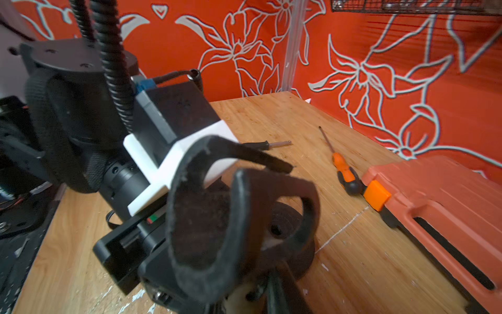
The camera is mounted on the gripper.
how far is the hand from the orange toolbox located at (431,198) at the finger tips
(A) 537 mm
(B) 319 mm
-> (B)
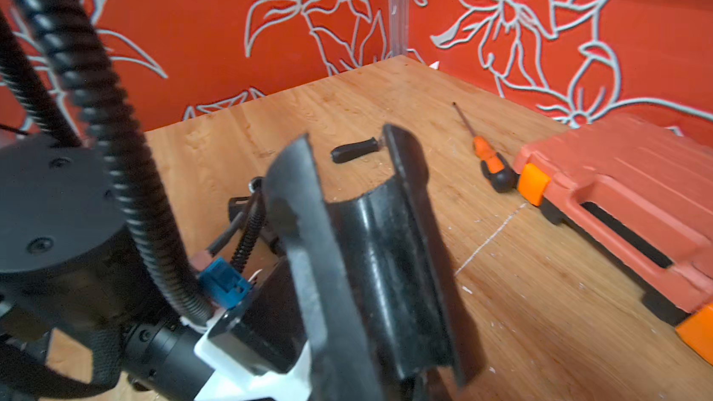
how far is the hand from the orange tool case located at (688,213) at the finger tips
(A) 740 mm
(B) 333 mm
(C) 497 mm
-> (B)
